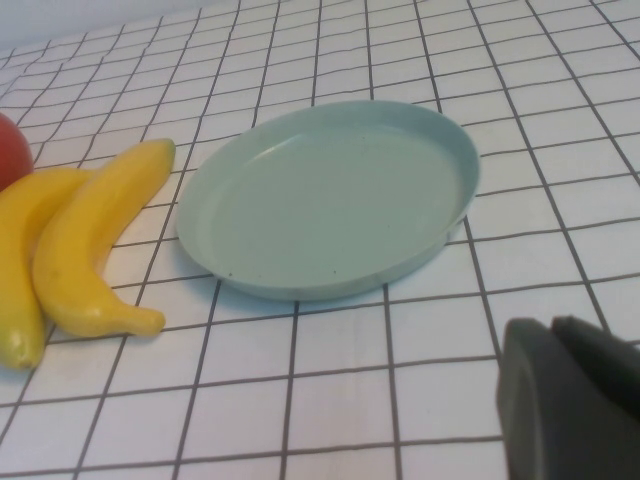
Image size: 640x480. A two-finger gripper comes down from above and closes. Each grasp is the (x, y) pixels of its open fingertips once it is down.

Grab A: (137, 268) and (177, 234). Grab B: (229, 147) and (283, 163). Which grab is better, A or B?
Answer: B

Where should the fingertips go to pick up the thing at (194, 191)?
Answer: [[408, 206], [503, 242]]

